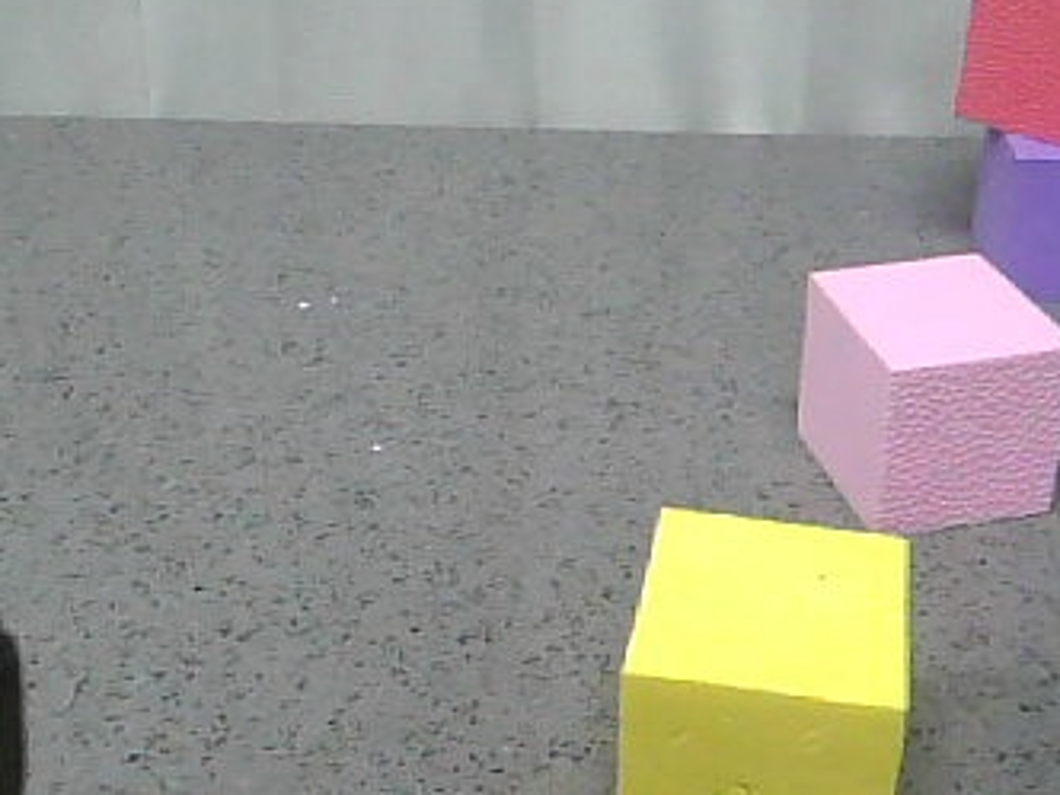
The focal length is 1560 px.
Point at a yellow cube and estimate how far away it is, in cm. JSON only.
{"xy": [761, 716], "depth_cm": 32.9}
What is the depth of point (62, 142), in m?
0.727
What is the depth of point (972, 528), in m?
0.479
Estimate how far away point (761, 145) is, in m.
0.739
